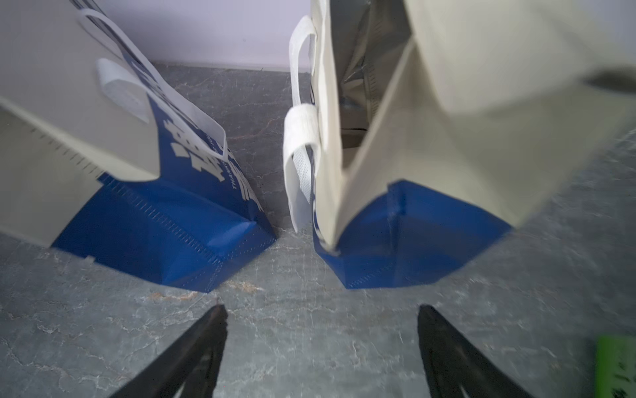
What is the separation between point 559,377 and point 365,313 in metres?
0.186

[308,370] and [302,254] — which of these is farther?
[302,254]

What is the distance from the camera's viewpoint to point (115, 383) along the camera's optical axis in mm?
277

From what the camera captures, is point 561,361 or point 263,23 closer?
point 561,361

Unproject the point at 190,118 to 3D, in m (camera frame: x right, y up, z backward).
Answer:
(-0.140, 0.075, -0.241)

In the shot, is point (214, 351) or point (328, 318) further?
point (328, 318)

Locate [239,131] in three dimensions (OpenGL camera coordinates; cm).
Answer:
(-15.8, 11.5, -43.9)

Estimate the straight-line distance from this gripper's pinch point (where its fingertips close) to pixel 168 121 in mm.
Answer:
186

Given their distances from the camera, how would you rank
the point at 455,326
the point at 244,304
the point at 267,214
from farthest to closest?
the point at 267,214 > the point at 244,304 > the point at 455,326

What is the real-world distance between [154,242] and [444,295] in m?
0.306

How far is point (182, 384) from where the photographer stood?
0.246ft

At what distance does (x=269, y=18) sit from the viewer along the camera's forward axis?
0.447 meters

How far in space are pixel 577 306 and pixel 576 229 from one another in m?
0.086

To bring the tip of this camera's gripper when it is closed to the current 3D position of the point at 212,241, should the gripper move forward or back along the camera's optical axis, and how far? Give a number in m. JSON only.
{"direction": "forward", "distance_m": 0.144}

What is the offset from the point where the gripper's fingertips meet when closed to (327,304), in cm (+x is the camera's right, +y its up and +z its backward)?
(0.9, -7.8, -18.1)

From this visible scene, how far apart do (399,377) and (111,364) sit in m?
0.359

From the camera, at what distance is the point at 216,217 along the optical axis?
0.721 ft

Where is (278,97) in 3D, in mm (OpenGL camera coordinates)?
(-86, 186, -463)

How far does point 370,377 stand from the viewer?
0.780 ft

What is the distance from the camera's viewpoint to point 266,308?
285 mm

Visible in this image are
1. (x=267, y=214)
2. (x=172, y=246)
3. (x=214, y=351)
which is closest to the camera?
(x=214, y=351)

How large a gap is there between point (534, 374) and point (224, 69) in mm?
705

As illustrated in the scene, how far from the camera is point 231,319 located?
0.287m

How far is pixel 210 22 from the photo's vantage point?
49.4 cm

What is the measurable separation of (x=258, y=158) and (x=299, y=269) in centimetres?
20.1

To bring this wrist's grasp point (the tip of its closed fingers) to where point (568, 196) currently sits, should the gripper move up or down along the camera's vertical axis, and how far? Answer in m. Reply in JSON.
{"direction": "up", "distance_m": 0.047}

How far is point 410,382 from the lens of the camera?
230mm
